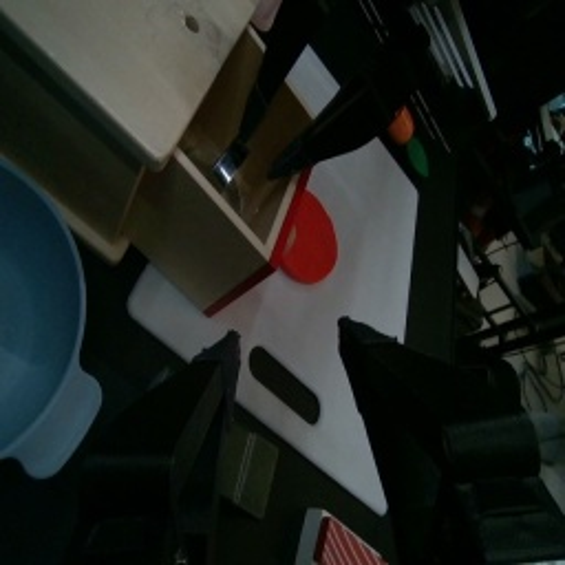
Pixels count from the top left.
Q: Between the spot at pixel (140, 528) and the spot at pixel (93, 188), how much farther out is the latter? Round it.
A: 13 cm
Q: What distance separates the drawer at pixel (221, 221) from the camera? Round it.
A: 19 cm
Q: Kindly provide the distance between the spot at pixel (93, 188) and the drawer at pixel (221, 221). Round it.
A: 8 cm
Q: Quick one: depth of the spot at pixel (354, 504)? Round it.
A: 31 cm
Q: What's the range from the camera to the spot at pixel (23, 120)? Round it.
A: 18 cm
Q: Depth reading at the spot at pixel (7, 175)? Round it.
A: 17 cm
